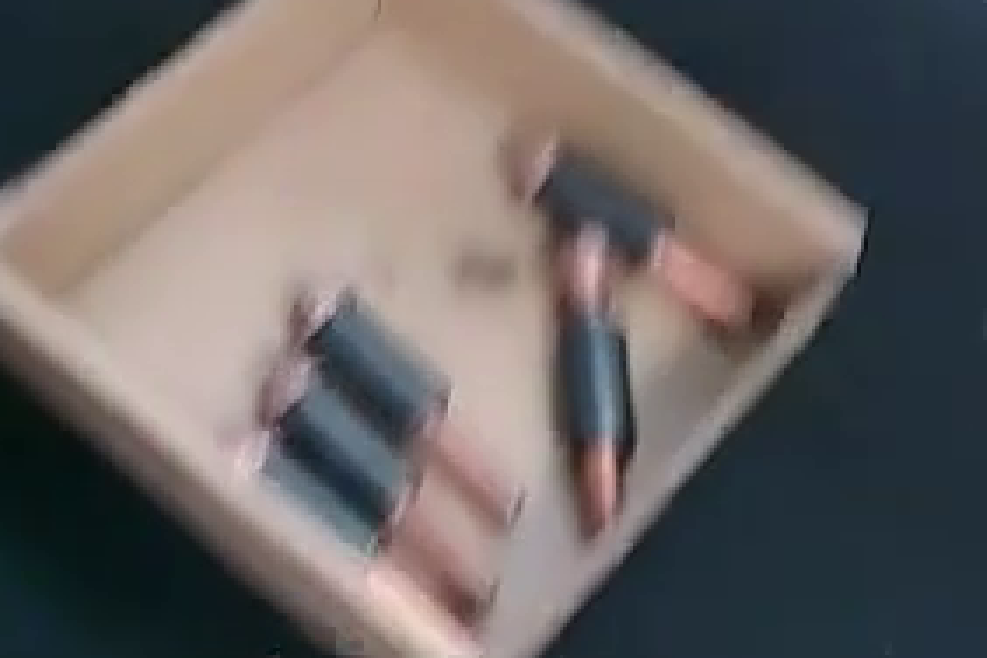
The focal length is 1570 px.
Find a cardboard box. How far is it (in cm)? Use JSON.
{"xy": [320, 138], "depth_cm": 42.6}
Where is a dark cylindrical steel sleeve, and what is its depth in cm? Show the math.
Pixel: (351, 344)
Edges: (330, 319), (429, 418)
Span in the image = √((429 − 330)² + (418 − 319)²) = 140 px
Physical span ≈ 3.5 cm
Distance = focal length × physical span / span in the image = 1570 × 3.5 / 140 = 39.2 cm
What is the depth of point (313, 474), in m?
0.37
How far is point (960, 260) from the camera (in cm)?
43.4
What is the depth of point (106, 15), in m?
0.44
